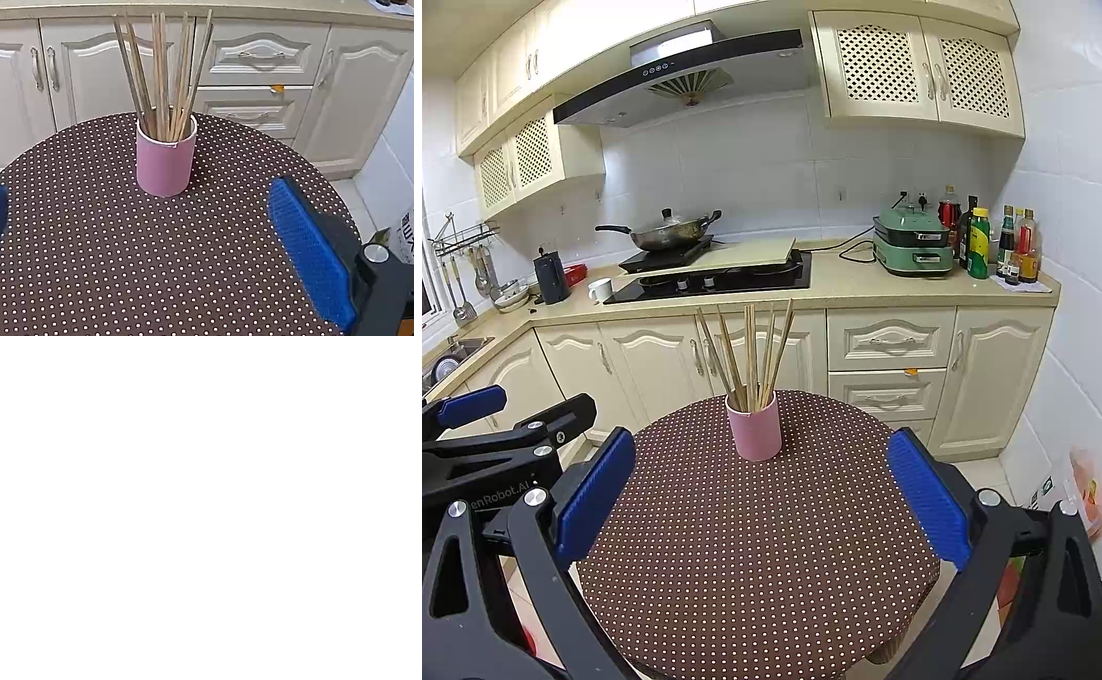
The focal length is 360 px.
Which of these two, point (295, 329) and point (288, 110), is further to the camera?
point (288, 110)

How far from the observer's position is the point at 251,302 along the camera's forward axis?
0.418 metres

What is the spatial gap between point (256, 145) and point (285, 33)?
0.453 m

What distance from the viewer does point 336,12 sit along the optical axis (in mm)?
875

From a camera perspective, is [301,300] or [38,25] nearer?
[301,300]

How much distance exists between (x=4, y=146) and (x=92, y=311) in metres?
0.877

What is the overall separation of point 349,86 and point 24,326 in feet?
3.585

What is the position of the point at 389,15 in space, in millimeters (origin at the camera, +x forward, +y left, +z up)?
(923, -580, 416)

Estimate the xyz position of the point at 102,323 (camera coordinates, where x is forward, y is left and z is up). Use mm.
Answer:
(371, 108, -184)

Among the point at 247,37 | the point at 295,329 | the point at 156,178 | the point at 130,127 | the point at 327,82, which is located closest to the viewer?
the point at 295,329

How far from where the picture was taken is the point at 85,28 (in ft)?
2.589

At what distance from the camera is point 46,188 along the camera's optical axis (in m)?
0.484

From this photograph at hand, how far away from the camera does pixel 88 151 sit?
547 mm

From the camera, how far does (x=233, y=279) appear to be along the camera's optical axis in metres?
0.438

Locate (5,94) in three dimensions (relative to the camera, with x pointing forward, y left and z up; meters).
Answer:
(0.890, 0.570, 0.193)

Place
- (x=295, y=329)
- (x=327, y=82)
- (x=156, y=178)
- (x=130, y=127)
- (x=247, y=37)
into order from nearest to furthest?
(x=295, y=329), (x=156, y=178), (x=130, y=127), (x=247, y=37), (x=327, y=82)

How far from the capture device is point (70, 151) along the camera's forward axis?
0.541m

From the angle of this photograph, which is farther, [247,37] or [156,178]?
[247,37]

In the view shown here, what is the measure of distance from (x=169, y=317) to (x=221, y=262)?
0.324 feet

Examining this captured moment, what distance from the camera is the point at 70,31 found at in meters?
0.785

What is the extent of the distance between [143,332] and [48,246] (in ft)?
0.548

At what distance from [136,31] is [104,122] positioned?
1.115 feet

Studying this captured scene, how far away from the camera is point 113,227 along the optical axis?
0.464 meters
